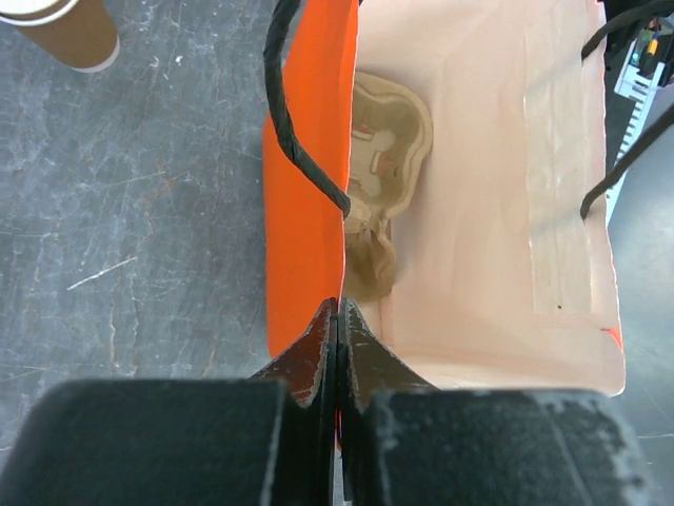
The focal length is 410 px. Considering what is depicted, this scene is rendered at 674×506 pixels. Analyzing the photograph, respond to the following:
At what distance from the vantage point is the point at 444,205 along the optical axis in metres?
0.32

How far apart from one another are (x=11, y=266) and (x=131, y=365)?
0.492 ft

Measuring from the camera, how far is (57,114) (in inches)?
16.22

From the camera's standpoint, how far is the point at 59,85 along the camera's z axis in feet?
1.36

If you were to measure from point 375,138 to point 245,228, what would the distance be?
16.0 cm

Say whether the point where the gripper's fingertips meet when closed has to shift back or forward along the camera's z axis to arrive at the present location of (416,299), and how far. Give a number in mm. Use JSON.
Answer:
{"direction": "forward", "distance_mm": 186}

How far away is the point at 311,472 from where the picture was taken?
0.06 metres

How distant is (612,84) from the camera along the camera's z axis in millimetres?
453

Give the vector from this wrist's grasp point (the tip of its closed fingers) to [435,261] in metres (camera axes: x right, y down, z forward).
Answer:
(0.073, -0.013, 0.172)

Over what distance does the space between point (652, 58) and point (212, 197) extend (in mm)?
513

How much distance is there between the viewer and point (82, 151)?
1.341 ft

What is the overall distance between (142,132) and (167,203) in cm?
8.0

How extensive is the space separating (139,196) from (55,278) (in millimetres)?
110

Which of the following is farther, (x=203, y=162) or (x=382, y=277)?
(x=203, y=162)

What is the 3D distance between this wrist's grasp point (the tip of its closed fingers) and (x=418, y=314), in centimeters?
19.4

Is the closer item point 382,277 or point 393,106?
point 393,106

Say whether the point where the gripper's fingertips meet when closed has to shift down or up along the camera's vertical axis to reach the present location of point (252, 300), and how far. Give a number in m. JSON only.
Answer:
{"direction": "down", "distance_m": 0.026}

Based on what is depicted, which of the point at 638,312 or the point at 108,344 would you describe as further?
the point at 638,312

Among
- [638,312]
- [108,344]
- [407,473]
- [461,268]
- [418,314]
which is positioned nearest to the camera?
[407,473]

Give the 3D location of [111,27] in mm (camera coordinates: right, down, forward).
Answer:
(-229, -223, 402)

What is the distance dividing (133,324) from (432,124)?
0.32 metres

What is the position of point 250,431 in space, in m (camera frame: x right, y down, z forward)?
(-0.007, 0.014, 0.032)

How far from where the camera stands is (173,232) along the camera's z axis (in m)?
0.40

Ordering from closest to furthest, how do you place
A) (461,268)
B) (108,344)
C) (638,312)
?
(461,268) < (108,344) < (638,312)

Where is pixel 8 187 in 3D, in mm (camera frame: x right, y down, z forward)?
(-327, -66, 399)

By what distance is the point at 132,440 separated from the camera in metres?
0.03

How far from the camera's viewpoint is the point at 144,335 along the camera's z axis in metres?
0.39
